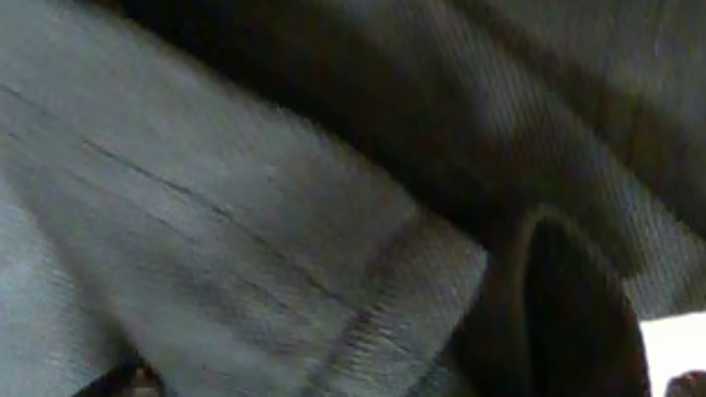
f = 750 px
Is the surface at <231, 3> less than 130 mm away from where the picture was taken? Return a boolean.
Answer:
True
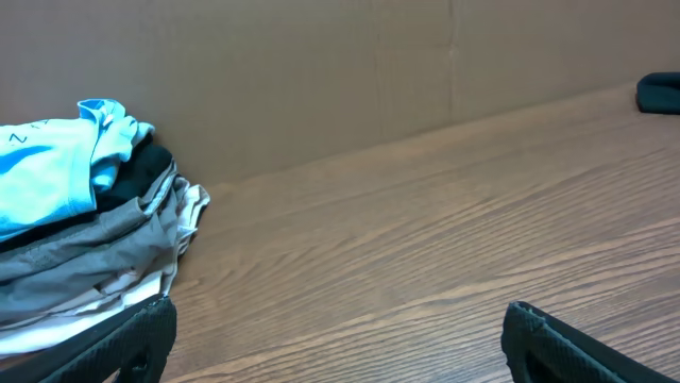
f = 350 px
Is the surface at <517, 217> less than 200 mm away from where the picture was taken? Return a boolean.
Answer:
False
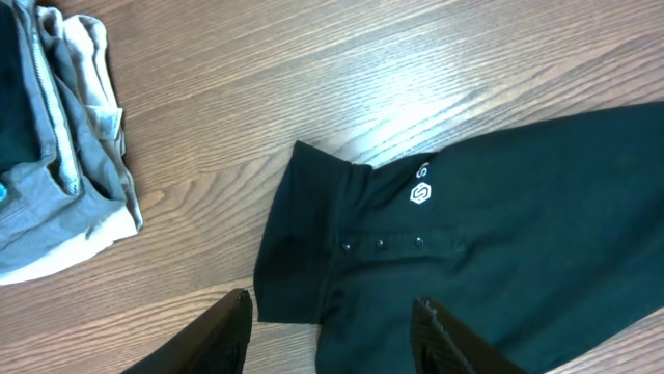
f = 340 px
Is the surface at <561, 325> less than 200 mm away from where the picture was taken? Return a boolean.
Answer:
False
